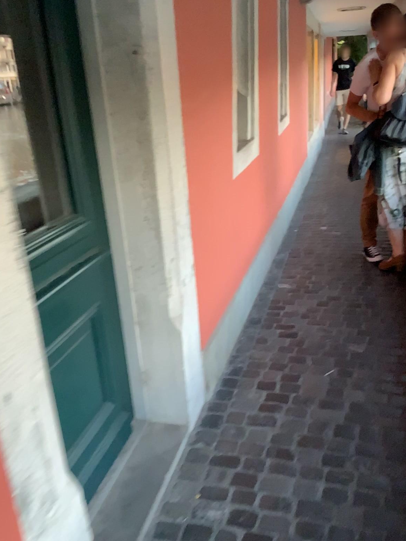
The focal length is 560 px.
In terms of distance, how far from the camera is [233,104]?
9.58 feet

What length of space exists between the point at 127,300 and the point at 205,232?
1.66 ft

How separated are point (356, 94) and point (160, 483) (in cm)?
276

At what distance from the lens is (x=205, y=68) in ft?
7.79

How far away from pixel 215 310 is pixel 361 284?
146cm

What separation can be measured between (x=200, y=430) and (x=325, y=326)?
45.5 inches

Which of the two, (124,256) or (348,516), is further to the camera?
(124,256)

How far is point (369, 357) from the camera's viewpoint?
2.76m

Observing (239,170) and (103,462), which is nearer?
(103,462)

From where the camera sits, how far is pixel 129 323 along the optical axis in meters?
2.17

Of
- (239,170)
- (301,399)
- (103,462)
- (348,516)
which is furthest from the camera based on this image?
(239,170)

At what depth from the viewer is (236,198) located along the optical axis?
121 inches

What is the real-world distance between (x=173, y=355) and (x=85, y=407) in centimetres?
43

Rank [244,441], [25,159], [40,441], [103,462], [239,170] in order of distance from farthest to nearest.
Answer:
[239,170], [244,441], [103,462], [25,159], [40,441]

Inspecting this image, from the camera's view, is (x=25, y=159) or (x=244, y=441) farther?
(x=244, y=441)

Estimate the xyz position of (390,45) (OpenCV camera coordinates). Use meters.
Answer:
(1.18, -1.42, 3.53)

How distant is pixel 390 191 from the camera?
12.2ft

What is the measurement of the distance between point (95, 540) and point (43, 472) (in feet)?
2.11

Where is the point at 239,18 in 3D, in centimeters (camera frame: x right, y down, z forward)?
(19, -133, 299)

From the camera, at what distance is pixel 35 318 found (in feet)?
3.85

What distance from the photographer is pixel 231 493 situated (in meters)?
1.92

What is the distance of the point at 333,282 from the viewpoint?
12.4 ft

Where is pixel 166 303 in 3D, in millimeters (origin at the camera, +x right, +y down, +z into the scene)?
(-140, 124, 2113)
